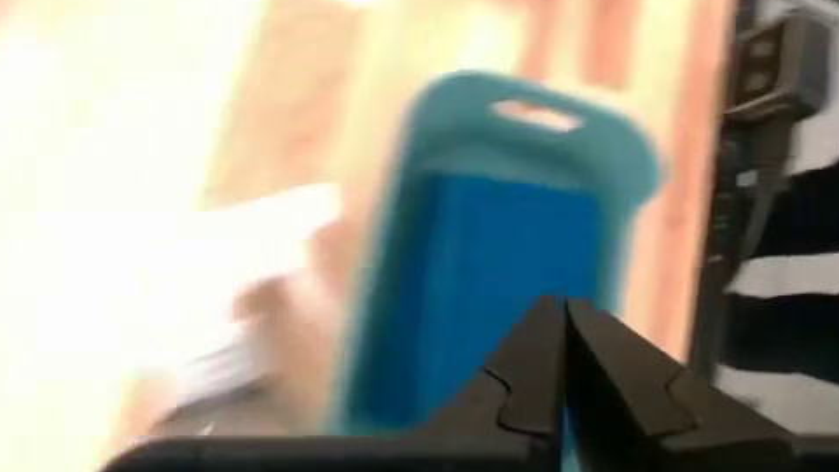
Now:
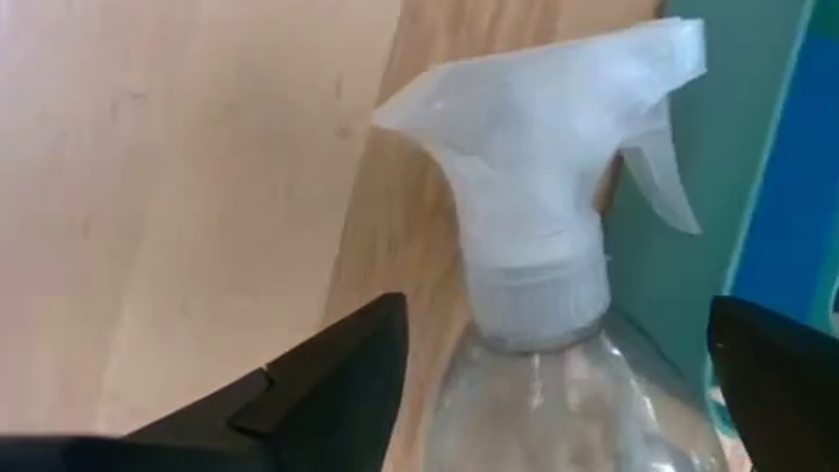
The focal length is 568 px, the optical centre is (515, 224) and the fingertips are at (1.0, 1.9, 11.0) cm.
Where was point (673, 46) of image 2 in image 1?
[298, 205]
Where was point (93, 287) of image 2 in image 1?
out of view
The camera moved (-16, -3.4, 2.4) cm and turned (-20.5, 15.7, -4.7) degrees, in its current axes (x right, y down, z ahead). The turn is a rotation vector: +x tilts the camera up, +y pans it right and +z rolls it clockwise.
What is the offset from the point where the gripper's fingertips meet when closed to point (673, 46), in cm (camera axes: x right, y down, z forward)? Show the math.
In image 1: (298, 205)
Lens distortion: small
With the camera's turn undone = (298, 205) rotated by (20.5, -15.7, 4.7) degrees = (70, -66)
Shift in x = 70 - 673 = -603 px
Pixels from centre = 70 - 515 = -445 px
Depth = (focal length * move right - pixels from centre * move ahead) / shift = (568 * (-16) - (-445) * 2.4) / (-603) = (-9088 - (-1068)) / (-603) = -8020 / (-603) = 13.3 cm
Right of the camera = (x - centre x) * depth / focal length = (673 - 515) * 13.3 / 568 = 3.7 cm
Down from the camera = (y - centre y) * depth / focal length = (46 - 224) * 13.3 / 568 = -4.2 cm
Offset = (right, down, depth) - fingertips = (3.7, -4.2, 13.3) - (1.0, 1.9, 11.0) = (2.7, -6.1, 2.3) cm
Is that point where the fingertips would close? no
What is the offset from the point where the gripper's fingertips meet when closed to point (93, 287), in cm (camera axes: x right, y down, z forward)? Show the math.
In image 1: out of view, so can't triangulate
Estimated depth ~ 11.9 cm
Right of the camera ~ -9.0 cm
Down from the camera ~ 1.3 cm
Offset = (right, down, depth) - fingertips = (-9.0, 1.3, 11.9) - (1.0, 1.9, 11.0) = (-10.0, -0.6, 0.9) cm
Is that point where the fingertips would close? no
